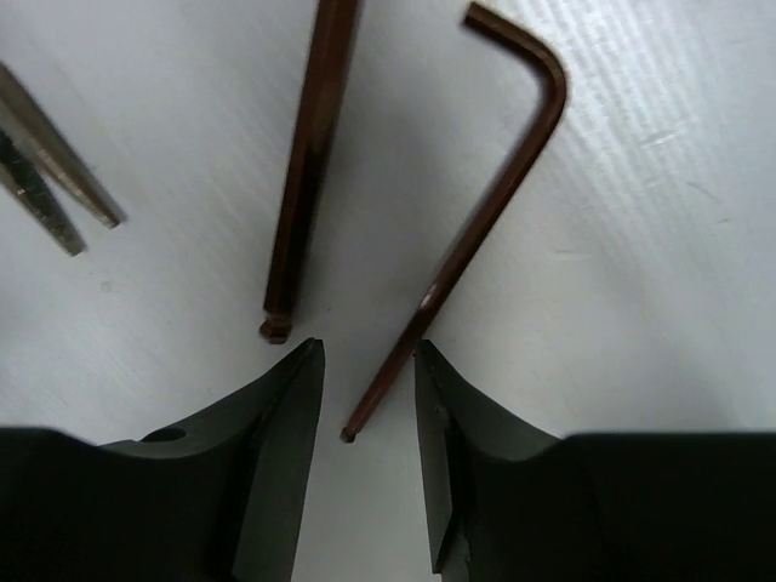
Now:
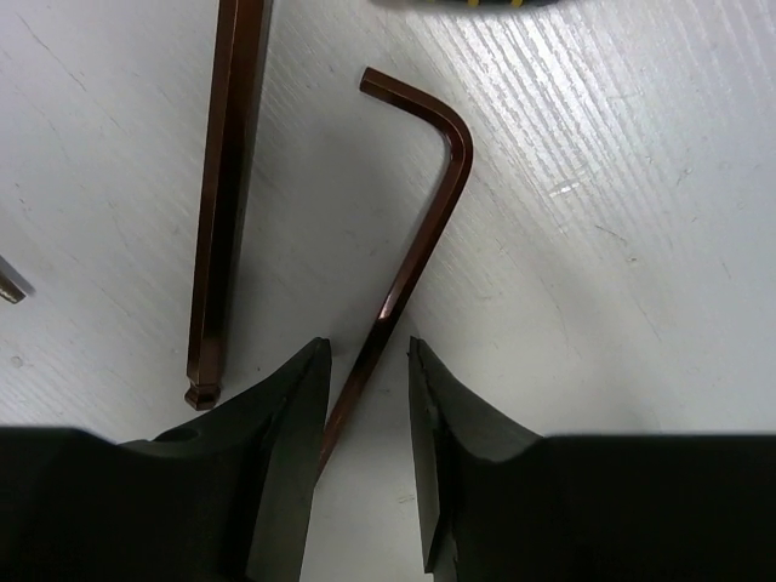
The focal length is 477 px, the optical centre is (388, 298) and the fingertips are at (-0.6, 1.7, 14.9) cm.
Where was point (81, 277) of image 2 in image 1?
[172, 207]
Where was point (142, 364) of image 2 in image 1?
[221, 296]
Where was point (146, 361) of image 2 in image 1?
[224, 294]
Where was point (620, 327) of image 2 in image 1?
[699, 293]
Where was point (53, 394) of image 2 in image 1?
[137, 321]
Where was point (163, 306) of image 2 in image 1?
[246, 242]
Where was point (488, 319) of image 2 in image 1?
[560, 274]
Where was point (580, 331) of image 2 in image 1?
[656, 293]
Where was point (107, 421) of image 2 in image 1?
[183, 349]
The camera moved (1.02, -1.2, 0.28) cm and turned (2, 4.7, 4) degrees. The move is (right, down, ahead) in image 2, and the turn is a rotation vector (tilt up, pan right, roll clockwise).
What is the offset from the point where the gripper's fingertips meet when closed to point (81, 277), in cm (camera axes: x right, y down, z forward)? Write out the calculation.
Same point in image 1: (172, 207)
Lens distortion: small
Without the rotation = (172, 207) rotated by (-2, -4.7, -4) degrees = (119, 238)
Shift in y = 238 - 277 = -39 px
Pixels from centre = 238 - 298 = -60 px
Depth = (focal length * move down - pixels from centre * move ahead) / shift = (477 * (-1.2) - (-60) * 0.28) / (-39) = (-572.4 - (-16.8)) / (-39) = -555.6 / (-39) = 14.2 cm
Right of the camera ~ -9.3 cm
Down from the camera ~ -0.6 cm
From the fingertips = (right, down, depth) - fingertips = (-9.3, -0.6, 14.2) - (-0.6, 1.7, 14.9) = (-8.7, -2.3, -0.7) cm
Between the fingers? no
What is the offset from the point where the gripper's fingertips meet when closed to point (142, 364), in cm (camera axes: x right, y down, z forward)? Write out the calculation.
Same point in image 1: (221, 296)
Lens distortion: small
Without the rotation = (221, 296) rotated by (-2, -4.7, -4) degrees = (176, 326)
Shift in y = 326 - 364 = -38 px
Pixels from centre = 326 - 298 = 28 px
Depth = (focal length * move down - pixels from centre * move ahead) / shift = (477 * (-1.2) - 28 * 0.28) / (-38) = (-572.4 - 7.84) / (-38) = -580.24 / (-38) = 15.3 cm
Right of the camera = (x - centre x) * depth / focal length = (142 - 388) * 15.3 / 477 = -7.9 cm
Down from the camera = (y - centre y) * depth / focal length = (364 - 298) * 15.3 / 477 = 2.1 cm
From the fingertips = (right, down, depth) - fingertips = (-7.9, 2.1, 15.3) - (-0.6, 1.7, 14.9) = (-7.3, 0.4, 0.4) cm
Between the fingers? no
